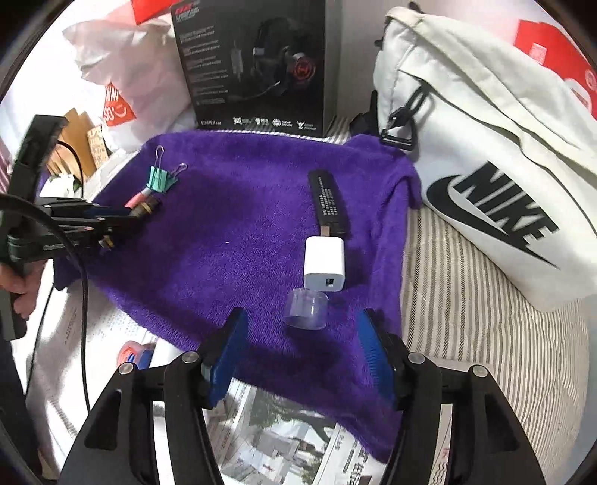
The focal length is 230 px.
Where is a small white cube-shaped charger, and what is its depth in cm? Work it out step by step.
Pixel: (324, 263)
Endpoints: (304, 264), (344, 264)
Span in pixels = 344 − 304 = 40 px
True span ≈ 2.6 cm
Depth = focal length × true span ÷ span in pixels = 230 × 2.6 ÷ 40 = 14.9 cm
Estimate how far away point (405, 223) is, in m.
0.16
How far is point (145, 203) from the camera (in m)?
0.20
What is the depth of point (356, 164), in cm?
20.3
